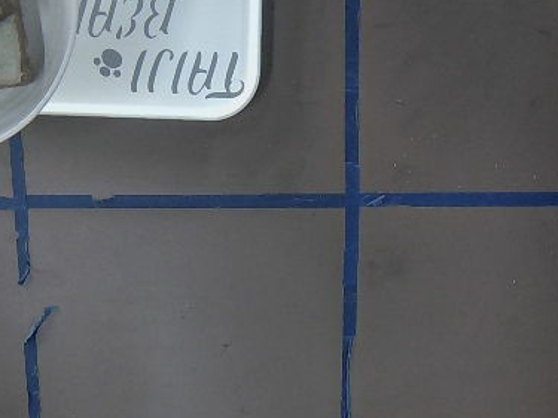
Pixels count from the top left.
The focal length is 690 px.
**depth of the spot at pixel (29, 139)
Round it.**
About 51 centimeters.

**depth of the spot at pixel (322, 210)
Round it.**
About 50 centimeters.

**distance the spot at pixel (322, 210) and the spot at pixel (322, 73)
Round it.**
About 10 centimeters.

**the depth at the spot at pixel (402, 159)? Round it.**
About 50 centimeters.

